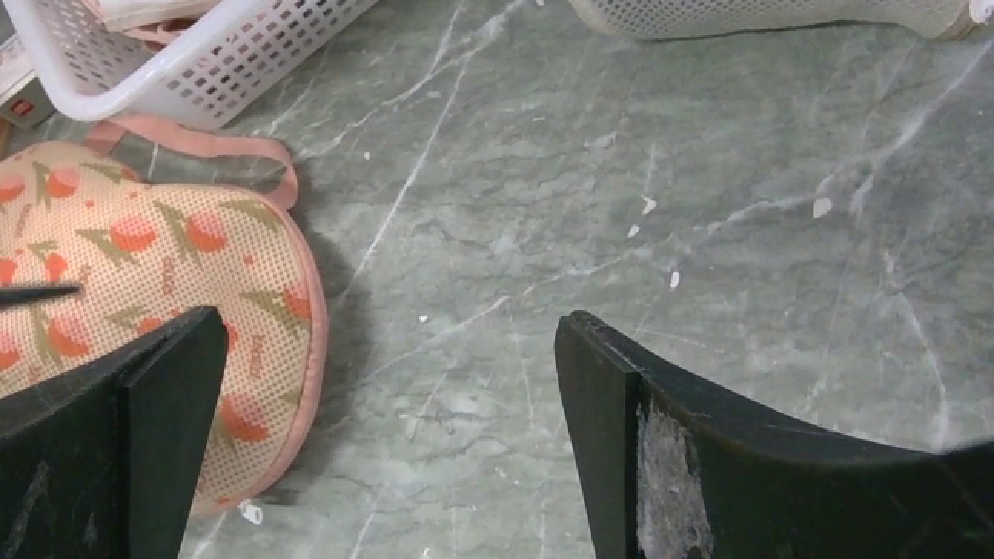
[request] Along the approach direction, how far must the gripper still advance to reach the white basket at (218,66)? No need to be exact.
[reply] ~0.24 m
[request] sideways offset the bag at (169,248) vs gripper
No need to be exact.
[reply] Left by 0.13 m
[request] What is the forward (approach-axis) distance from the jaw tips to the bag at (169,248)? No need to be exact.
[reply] ~0.15 m
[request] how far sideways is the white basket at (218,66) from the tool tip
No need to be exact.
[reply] Left by 0.11 m
